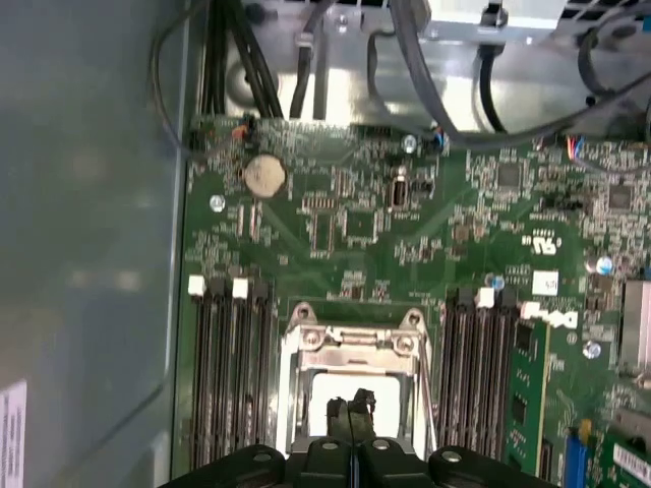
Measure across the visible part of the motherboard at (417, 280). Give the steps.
True size: about 15.3 cm
Endpoints: (412, 440), (422, 141)
Size in pixels = sqrt((422 - 412)^2 + (440 - 141)^2) = 299 px
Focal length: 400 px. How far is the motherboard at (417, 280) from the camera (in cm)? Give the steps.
Depth = focal length * true size / size in pixels = 400 * 15.3 / 299 = 20.5 cm
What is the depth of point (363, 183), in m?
0.204
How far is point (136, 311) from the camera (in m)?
0.162
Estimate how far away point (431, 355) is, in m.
0.204
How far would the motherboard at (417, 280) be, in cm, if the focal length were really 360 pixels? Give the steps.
Depth = focal length * true size / size in pixels = 360 * 15.3 / 299 = 18.4 cm
